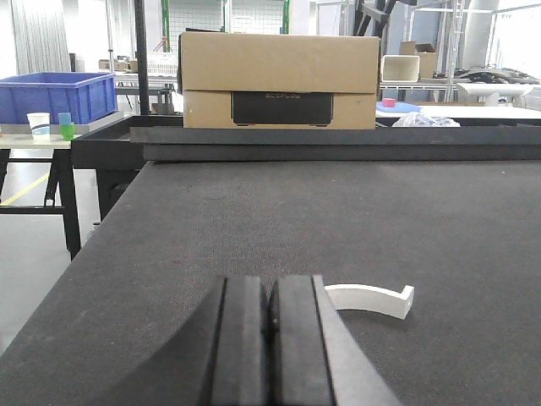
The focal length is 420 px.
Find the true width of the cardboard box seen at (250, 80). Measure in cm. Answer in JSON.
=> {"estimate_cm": 21}
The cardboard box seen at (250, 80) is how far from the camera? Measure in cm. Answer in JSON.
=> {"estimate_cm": 95}
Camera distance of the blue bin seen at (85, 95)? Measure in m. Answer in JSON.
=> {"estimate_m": 1.51}
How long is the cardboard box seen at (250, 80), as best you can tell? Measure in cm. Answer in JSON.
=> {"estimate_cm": 45}
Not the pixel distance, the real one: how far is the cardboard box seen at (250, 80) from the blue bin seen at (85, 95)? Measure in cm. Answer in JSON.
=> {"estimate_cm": 83}
